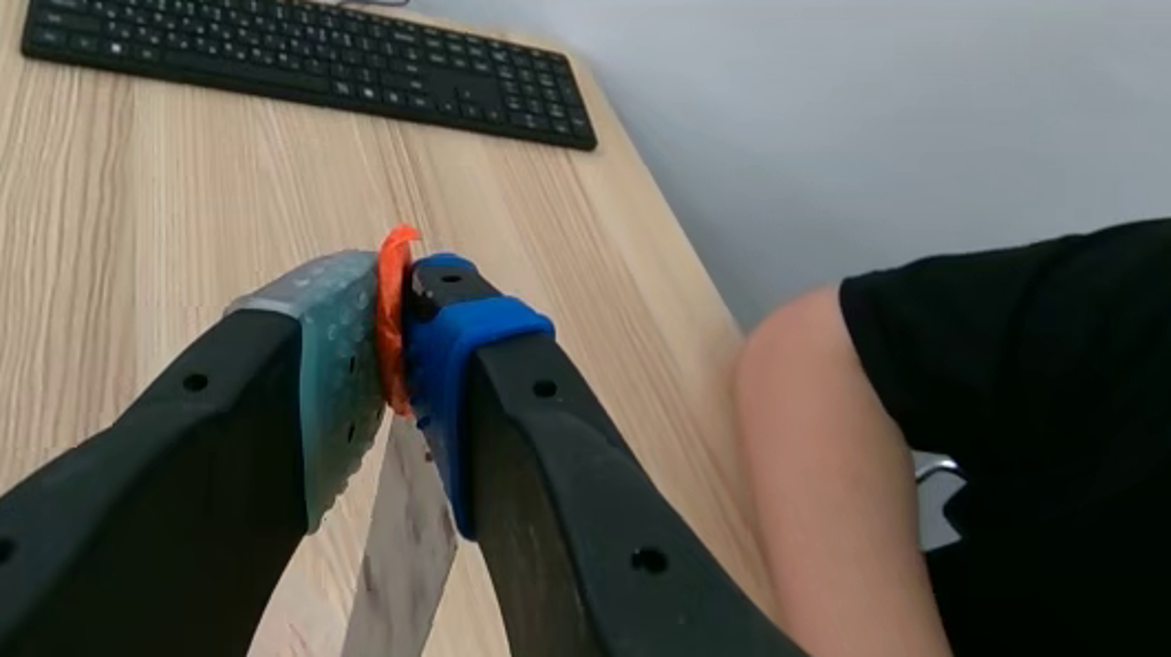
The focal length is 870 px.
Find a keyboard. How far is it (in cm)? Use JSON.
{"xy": [109, 16], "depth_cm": 57.1}
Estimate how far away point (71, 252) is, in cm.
44.7
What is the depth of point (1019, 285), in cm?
44.8
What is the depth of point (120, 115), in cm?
53.1
